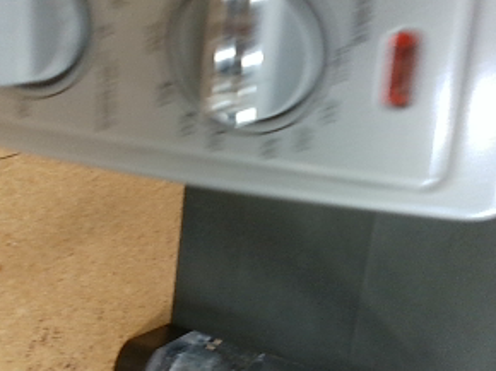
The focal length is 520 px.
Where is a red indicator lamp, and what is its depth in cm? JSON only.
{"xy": [401, 67], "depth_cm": 13.1}
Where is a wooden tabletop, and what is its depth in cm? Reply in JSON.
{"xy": [70, 252], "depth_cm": 37.4}
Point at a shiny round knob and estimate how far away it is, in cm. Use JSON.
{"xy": [245, 52], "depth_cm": 11.7}
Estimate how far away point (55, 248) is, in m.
0.357
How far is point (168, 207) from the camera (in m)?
0.511
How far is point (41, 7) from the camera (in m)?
0.134
